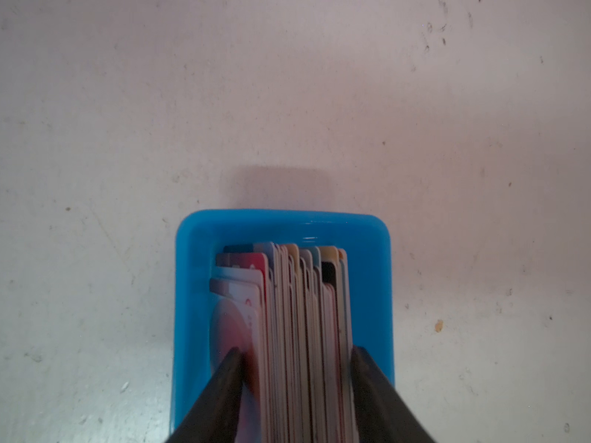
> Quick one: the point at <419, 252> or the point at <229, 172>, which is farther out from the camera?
Probably the point at <419, 252>.
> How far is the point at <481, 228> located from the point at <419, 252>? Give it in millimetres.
The distance is about 55 mm.
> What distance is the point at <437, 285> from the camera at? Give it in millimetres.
The point at <437, 285> sits about 169 mm away.
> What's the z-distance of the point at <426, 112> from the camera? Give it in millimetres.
Around 180 mm.
